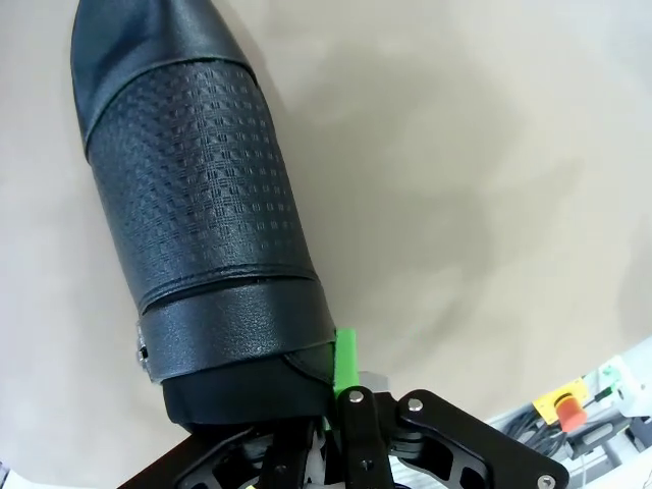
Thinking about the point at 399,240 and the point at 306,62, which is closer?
the point at 306,62

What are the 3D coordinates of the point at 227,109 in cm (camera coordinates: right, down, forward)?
(-3.3, -4.6, 11.2)

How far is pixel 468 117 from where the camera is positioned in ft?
0.519

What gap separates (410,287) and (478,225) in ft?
0.167

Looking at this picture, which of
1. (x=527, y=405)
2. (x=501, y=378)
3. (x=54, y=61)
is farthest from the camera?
(x=527, y=405)

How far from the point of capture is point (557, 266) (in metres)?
0.200

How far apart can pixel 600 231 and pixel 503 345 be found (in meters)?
0.101

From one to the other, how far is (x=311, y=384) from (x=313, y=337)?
15 mm

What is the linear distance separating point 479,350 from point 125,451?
0.331 m

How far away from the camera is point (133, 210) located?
110 mm

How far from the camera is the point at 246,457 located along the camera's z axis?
0.095 m

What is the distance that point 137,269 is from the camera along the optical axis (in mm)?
111

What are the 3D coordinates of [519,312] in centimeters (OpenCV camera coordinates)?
(12.4, 4.0, 21.5)

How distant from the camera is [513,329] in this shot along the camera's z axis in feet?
0.727

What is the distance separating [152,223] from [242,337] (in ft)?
0.151

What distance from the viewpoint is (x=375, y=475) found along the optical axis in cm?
7.1

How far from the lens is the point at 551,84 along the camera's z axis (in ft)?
0.488

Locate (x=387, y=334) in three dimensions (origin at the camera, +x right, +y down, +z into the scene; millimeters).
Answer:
(37, 51, 217)

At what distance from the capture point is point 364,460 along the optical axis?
0.251 feet

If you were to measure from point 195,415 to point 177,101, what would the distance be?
9.8cm

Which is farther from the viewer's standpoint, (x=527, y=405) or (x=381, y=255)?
(x=527, y=405)

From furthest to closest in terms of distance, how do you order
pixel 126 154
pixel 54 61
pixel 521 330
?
1. pixel 521 330
2. pixel 54 61
3. pixel 126 154

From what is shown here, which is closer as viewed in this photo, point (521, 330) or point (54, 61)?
point (54, 61)
